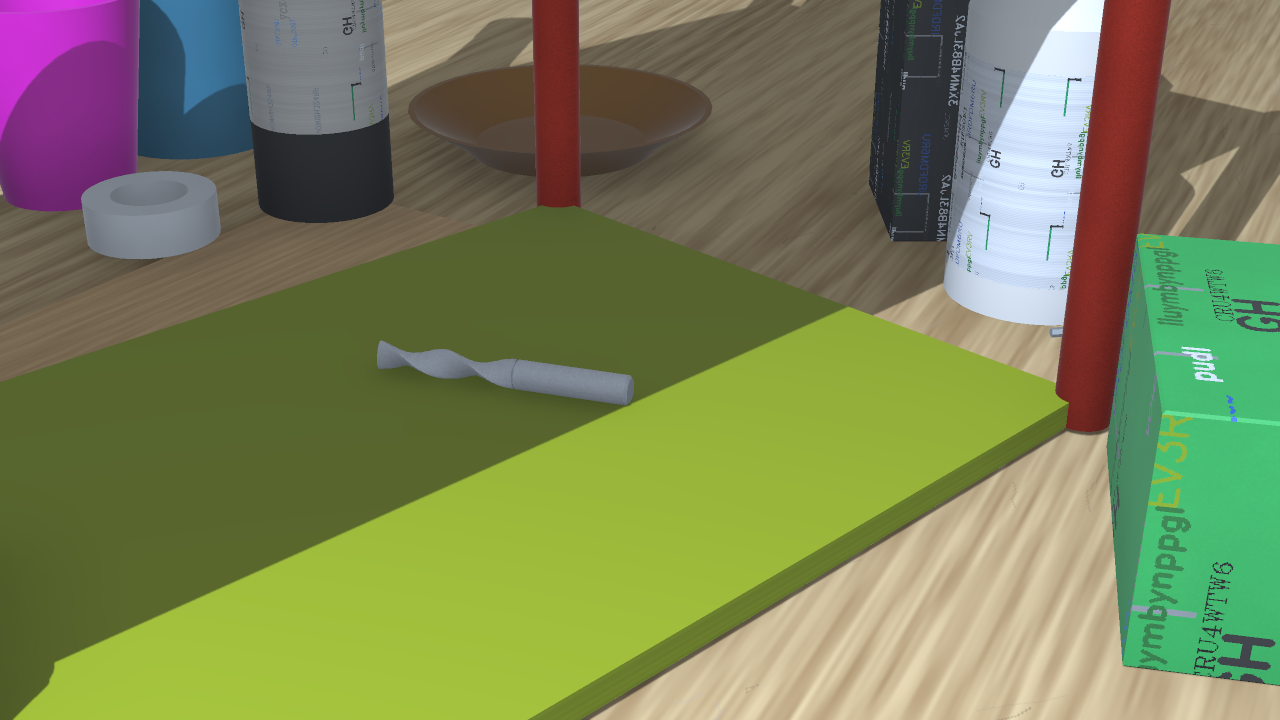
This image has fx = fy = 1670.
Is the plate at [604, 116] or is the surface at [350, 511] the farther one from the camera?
The plate at [604, 116]
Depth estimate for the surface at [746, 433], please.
About 53.2 cm
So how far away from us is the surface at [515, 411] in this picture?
About 54.4 cm
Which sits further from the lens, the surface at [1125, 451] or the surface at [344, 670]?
The surface at [1125, 451]
